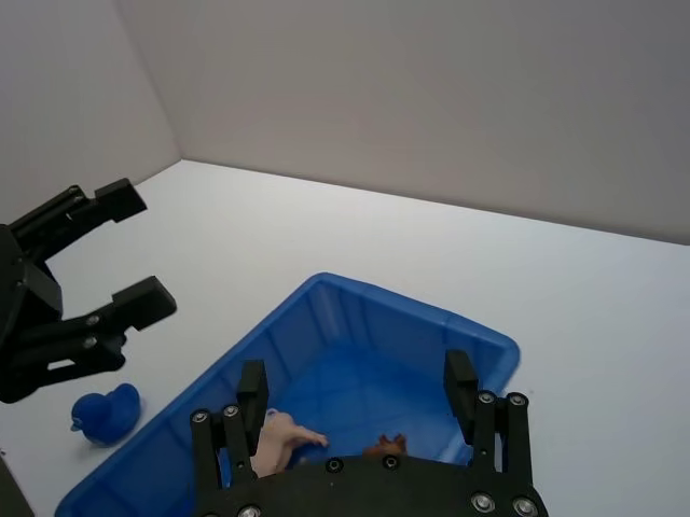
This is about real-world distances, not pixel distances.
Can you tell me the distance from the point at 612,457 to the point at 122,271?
1.909 ft

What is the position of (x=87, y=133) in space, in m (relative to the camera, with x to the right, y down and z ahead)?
(-0.445, -0.221, 0.735)

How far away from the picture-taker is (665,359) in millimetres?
307

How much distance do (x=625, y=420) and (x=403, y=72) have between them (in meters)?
0.39

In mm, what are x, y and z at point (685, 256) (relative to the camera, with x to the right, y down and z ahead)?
(306, -2, 377)

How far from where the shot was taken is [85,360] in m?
0.16

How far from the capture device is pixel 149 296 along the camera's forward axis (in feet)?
0.55

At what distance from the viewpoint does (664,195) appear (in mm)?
384

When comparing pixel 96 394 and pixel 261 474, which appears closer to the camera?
pixel 261 474

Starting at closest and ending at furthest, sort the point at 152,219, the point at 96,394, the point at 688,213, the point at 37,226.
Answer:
the point at 37,226 → the point at 96,394 → the point at 688,213 → the point at 152,219

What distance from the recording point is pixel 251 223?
1.985ft

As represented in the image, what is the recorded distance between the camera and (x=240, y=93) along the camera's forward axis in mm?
654

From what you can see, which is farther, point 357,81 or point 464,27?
point 357,81

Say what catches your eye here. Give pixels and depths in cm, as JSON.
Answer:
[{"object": "small blue duck toy", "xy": [104, 414], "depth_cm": 34.3}, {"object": "pig", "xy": [284, 441], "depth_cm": 28.8}, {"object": "lion", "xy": [385, 443], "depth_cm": 27.2}]

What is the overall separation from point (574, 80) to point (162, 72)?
2.204ft

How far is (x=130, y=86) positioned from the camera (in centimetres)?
76.5

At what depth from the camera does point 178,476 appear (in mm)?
292

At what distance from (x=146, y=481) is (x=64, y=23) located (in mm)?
720
